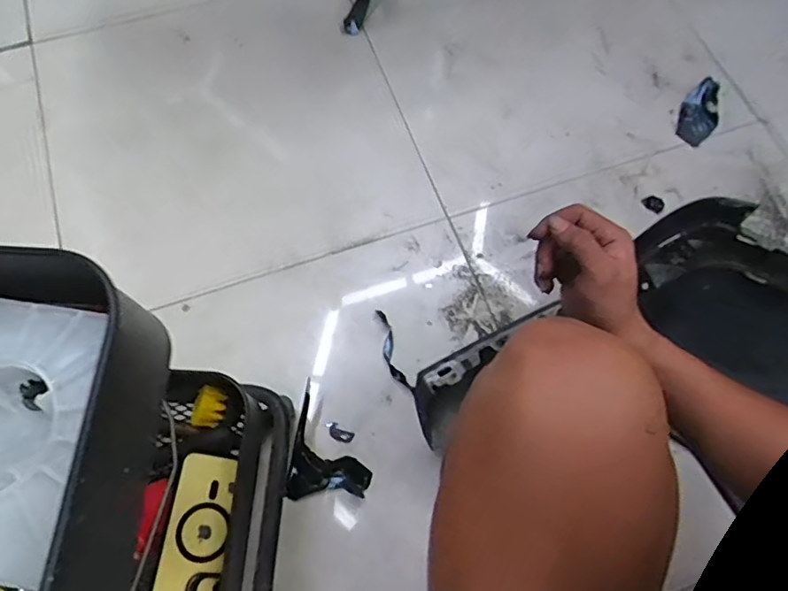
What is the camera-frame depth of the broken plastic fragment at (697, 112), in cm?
94.8
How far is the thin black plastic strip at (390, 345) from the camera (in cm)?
79.6
